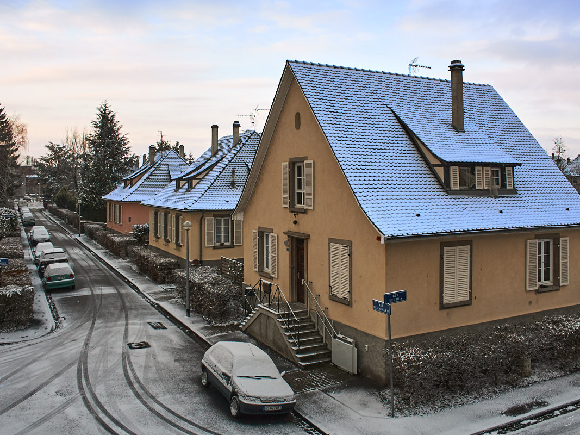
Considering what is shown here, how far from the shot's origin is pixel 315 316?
49.5 ft

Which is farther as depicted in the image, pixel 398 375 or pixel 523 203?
pixel 523 203

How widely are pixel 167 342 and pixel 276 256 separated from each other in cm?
475

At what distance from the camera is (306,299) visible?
15583 mm

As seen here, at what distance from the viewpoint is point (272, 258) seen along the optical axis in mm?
17614

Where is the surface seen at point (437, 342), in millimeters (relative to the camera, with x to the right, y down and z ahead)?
(3769, 3180, 12305)

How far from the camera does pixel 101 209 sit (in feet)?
188

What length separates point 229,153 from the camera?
30728 millimetres

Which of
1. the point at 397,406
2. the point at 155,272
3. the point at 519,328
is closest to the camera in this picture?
the point at 397,406

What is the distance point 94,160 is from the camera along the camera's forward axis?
54481 mm

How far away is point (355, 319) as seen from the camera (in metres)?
13.2

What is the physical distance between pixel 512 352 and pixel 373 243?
4513 millimetres

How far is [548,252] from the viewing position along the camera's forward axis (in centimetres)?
1532

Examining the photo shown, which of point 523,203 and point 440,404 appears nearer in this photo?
point 440,404

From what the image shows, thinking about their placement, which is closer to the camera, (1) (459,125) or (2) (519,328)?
(2) (519,328)

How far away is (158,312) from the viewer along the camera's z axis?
20535 mm

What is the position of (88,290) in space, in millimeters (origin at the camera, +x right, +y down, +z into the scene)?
(-10417, 3748, 25050)

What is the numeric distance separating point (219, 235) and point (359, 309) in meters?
15.4

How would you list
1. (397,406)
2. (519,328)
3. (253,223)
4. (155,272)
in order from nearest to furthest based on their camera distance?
(397,406) < (519,328) < (253,223) < (155,272)

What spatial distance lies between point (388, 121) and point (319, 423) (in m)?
9.44

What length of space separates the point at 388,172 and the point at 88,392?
9794 mm

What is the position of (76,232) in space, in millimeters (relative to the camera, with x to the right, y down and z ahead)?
(-23353, 1632, 53021)

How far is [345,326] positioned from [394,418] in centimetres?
351
